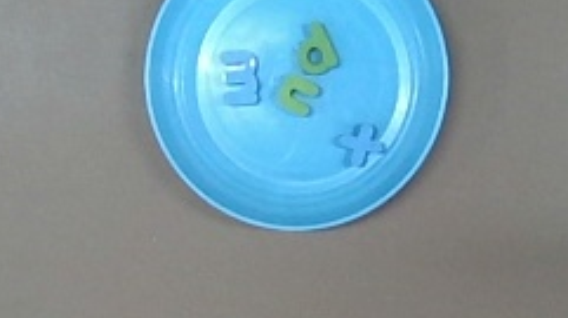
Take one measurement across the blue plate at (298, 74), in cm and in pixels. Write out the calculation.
Actual span ≈ 19.9 cm
Edge pixels: (144, 77), (446, 77)
Span in pixels = 446 - 144 = 302 px
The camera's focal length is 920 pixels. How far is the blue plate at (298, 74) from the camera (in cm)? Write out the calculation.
Distance from the camera = focal length · actual span / span in pixels = 920 · 19.9 / 302 = 60.6 cm
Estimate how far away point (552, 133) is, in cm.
62.3
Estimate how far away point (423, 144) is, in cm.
60.7
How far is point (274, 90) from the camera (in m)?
0.619
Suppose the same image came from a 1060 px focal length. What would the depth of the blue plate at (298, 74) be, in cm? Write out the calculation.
Distance from the camera = focal length · actual span / span in pixels = 1060 · 19.9 / 302 = 69.8 cm
